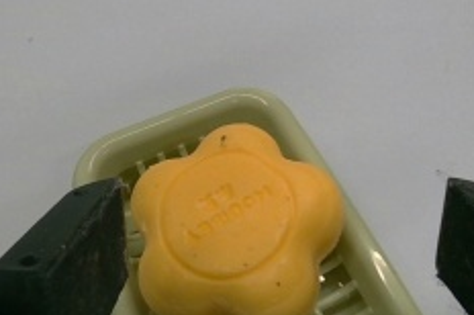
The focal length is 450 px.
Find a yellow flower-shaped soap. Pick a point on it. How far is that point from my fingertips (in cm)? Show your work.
Where the fingertips would meet: at (273, 209), depth ≈ 11.4 cm
Yellow flower-shaped soap: at (240, 207), depth ≈ 12.2 cm
Ahead = object depth - fingertip depth = 12.2 - 11.4 = 0.8 cm
Right of the fingertips ≈ -0.8 cm
Down from the fingertips ≈ 0.0 cm
Distance = √(ahead² + right² + down²) = √(0.8² + (-0.8)² + 0.0²) = 1.1 cm
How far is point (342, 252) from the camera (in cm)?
15.0
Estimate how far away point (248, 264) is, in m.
0.115
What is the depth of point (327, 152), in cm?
19.7
